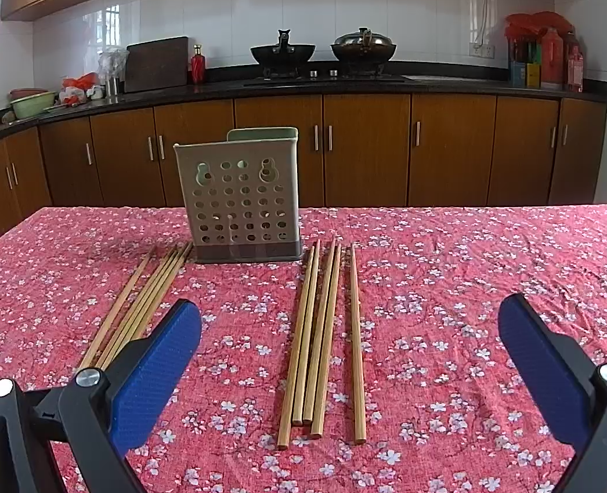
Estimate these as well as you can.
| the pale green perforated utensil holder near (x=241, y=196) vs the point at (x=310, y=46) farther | The point at (x=310, y=46). |
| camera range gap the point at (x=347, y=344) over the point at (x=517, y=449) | 11.7 centimeters. |
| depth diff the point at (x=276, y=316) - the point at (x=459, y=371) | 8.2 centimeters. |
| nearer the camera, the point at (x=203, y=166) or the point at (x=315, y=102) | The point at (x=203, y=166). |
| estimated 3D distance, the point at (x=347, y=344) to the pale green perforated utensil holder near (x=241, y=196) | 19.3 centimeters. |
